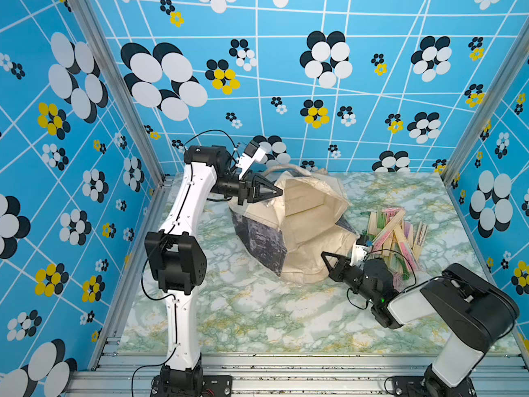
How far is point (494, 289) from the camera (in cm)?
50.7
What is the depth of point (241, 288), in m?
0.93
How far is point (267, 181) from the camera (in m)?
0.73
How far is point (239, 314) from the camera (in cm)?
87.8
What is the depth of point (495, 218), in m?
0.99
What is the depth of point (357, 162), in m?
1.22
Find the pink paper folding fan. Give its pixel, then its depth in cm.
(394, 216), 105.1 cm
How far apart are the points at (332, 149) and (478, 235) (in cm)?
60.9
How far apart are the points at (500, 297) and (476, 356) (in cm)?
11.6
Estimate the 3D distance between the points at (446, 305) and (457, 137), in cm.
83.6
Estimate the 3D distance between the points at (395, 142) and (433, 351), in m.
0.71
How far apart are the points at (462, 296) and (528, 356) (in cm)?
53.7
